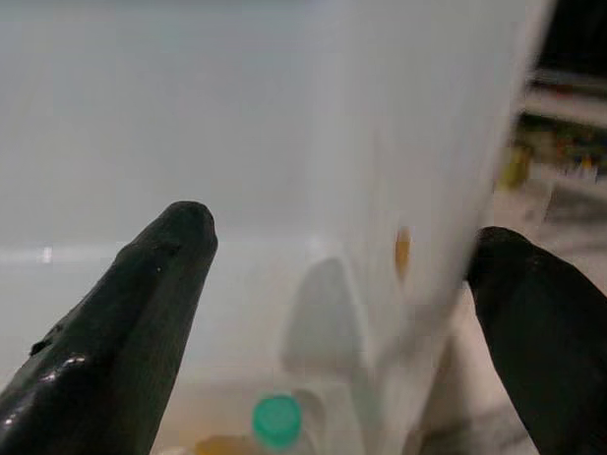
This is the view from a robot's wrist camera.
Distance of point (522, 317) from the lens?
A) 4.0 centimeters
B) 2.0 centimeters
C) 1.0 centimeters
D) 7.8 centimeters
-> D
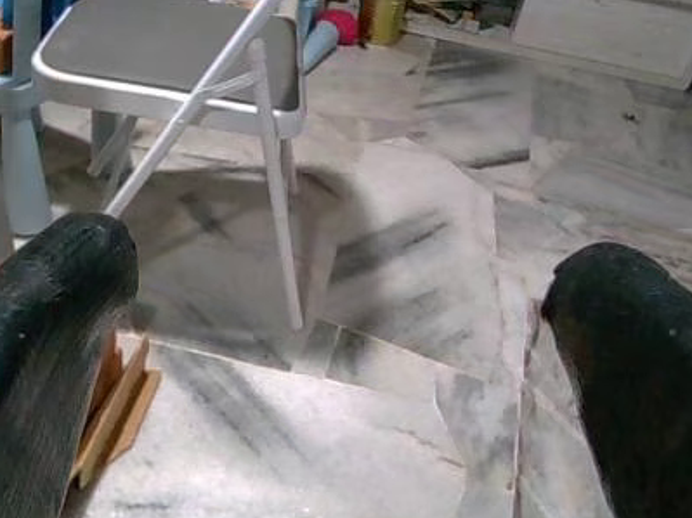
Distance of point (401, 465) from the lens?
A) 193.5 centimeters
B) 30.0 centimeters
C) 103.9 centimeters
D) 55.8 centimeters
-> C
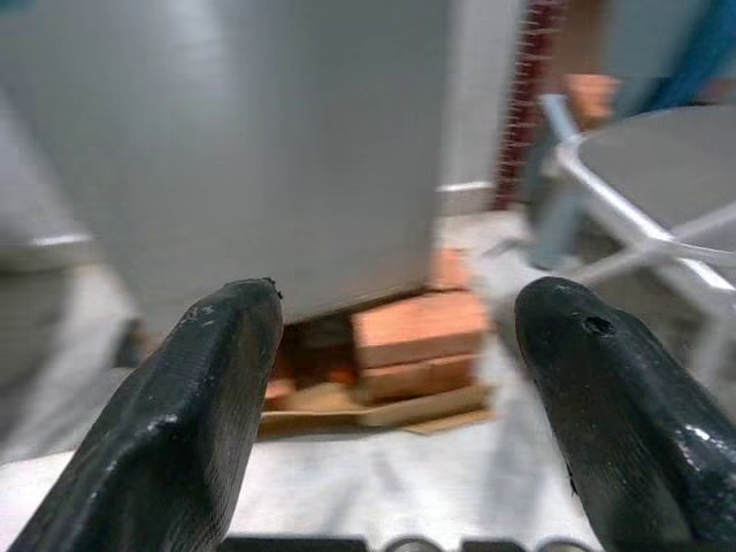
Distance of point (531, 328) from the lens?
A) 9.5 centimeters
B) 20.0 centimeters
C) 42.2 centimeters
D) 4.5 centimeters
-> A
